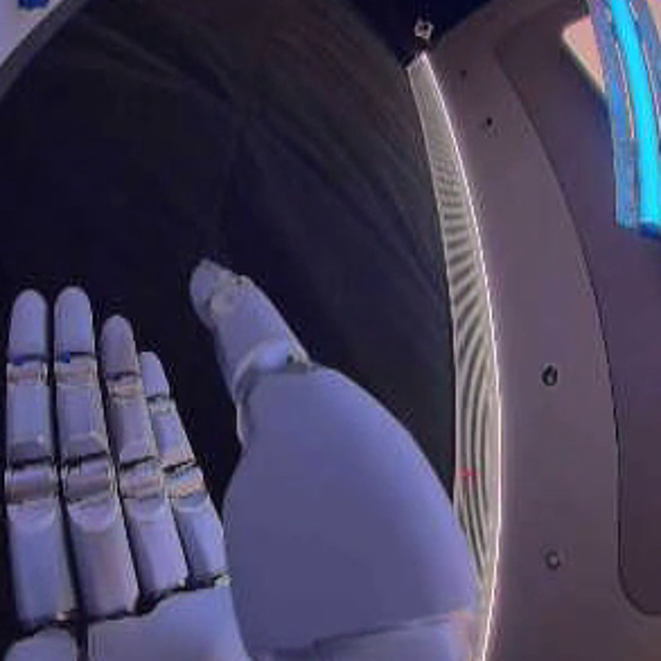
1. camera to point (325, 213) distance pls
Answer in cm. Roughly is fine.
about 103 cm
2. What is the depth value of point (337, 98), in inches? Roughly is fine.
about 52 in
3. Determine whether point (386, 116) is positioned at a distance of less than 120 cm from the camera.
no
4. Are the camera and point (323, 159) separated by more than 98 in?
no
